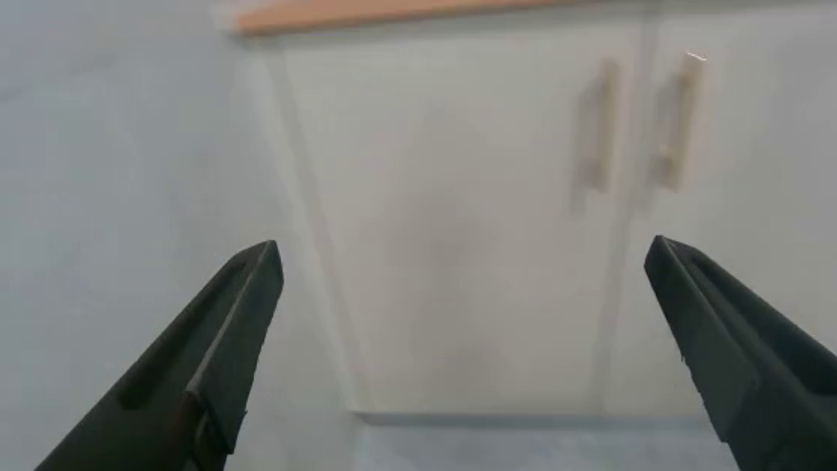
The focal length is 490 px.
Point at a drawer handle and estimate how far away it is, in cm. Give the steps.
Pixel: (689, 77)
Edges: (667, 181), (694, 54)
Size in the image = sqrt((694 - 667)^2 + (181 - 54)^2) = 130 px
Real size: about 14.1 cm
Distance = focal length * real size / size in the image = 490 * 14.1 / 130 = 53.1 cm
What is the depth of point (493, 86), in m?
0.540
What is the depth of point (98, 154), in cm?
40.1
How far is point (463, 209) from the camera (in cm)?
63.2
